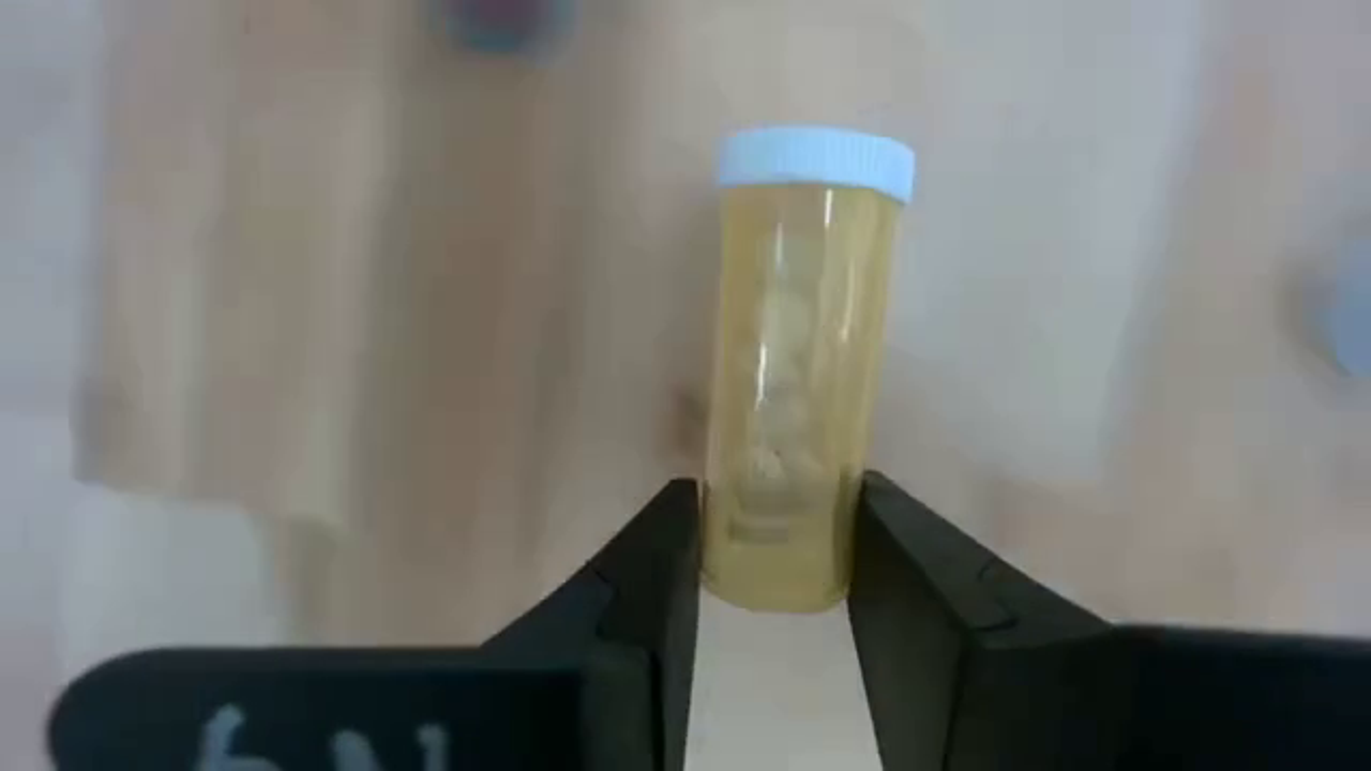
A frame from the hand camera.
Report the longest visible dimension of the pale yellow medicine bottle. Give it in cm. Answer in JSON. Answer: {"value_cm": 6.2}
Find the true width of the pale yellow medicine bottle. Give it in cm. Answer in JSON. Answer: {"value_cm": 2.2}
